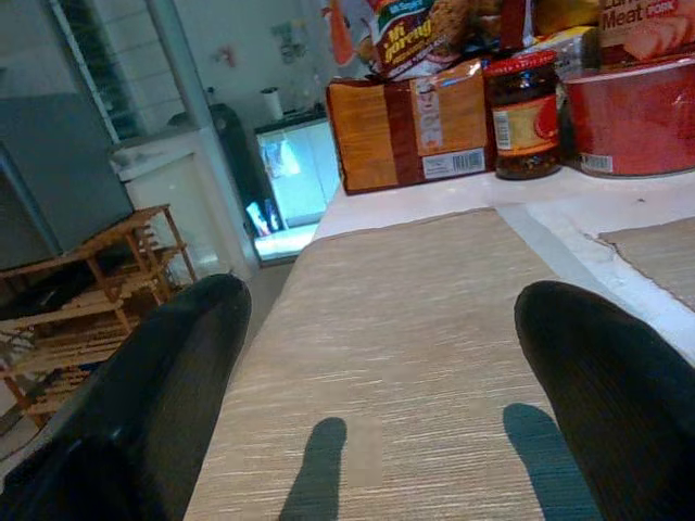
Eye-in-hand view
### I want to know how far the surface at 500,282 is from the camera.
It's about 0.251 m away.

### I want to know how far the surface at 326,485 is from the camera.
It's about 0.152 m away.

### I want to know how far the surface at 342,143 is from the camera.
It's about 0.485 m away.

